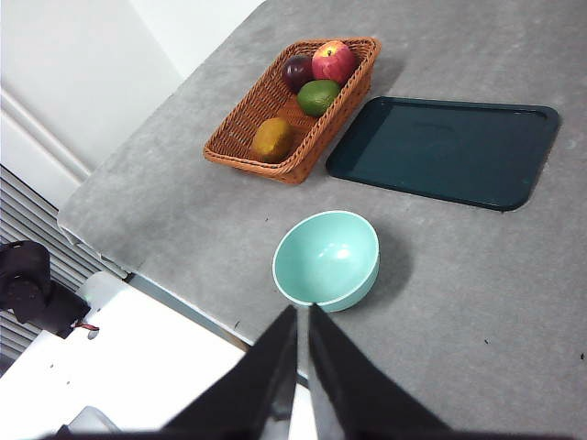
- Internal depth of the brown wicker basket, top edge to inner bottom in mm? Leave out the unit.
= 54
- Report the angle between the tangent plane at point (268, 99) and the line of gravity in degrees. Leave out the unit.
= 16
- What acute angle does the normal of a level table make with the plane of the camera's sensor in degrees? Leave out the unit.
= 45
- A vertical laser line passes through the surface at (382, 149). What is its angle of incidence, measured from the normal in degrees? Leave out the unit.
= 0
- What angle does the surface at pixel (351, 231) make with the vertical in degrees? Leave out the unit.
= 27
